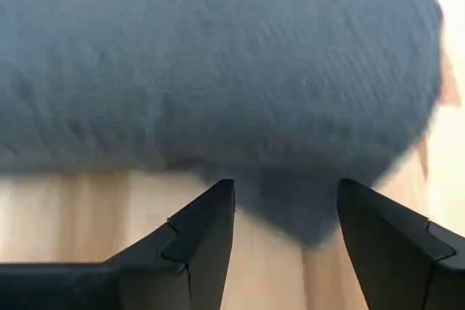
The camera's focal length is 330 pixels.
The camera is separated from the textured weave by 8.2 centimetres.
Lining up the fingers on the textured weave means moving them 2.0 centimetres to the left and 4.4 centimetres up.
